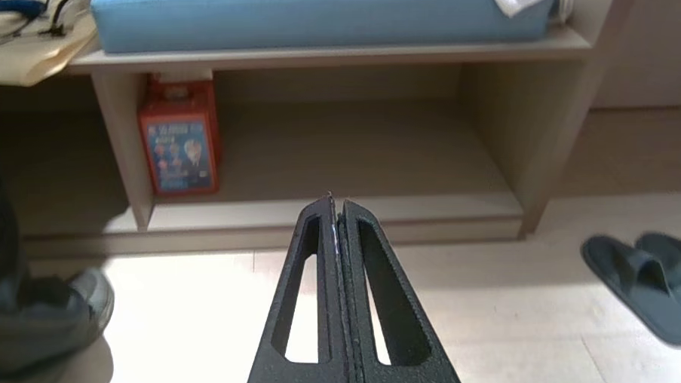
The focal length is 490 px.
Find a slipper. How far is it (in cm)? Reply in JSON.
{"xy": [628, 270], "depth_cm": 95.7}
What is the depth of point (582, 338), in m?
0.902
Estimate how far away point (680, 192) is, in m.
1.194
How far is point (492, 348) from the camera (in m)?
0.889
